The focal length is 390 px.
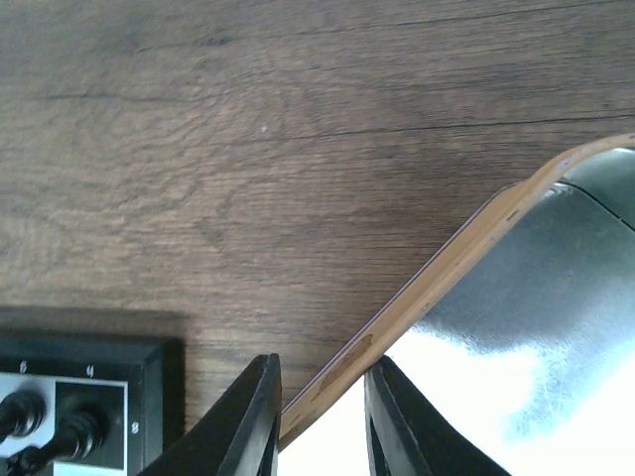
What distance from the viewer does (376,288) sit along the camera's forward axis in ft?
0.465

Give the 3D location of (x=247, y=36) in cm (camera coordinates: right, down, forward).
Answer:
(-2.8, -8.2, 15.7)

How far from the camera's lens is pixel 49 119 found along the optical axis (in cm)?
17.8

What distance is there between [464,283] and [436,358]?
28 millimetres

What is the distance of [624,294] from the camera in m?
0.118

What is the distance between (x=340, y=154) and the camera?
5.77 inches

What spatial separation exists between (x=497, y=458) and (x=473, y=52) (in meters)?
0.140

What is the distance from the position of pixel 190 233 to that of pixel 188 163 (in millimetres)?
29

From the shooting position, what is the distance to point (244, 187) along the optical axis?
0.155 meters

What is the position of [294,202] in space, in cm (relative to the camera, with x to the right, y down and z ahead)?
(-0.8, -1.4, 15.0)

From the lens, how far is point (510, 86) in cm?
13.4

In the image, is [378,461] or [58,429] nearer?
[378,461]

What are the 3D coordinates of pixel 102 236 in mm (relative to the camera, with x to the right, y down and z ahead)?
(-94, -1, 169)

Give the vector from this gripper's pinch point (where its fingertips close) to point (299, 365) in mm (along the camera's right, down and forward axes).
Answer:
(-8, 14, 52)

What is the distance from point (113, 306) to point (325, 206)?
4.02 inches

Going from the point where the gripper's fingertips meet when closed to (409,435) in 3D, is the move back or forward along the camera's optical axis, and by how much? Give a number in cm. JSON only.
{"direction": "back", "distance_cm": 3.6}

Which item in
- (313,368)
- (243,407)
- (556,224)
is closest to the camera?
(243,407)

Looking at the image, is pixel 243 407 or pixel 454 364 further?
pixel 454 364

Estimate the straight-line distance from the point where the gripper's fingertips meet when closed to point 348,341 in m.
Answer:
0.049

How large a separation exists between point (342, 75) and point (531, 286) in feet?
0.330

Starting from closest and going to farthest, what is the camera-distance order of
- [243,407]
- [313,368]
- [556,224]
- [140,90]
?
[243,407] < [556,224] < [313,368] < [140,90]

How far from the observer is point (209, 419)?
0.062 metres

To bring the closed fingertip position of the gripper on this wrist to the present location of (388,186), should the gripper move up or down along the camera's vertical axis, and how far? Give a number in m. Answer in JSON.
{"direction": "up", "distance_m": 0.053}

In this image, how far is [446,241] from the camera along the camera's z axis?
0.444ft

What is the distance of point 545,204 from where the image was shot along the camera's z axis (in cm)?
12.3

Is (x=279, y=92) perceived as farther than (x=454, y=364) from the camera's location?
Yes
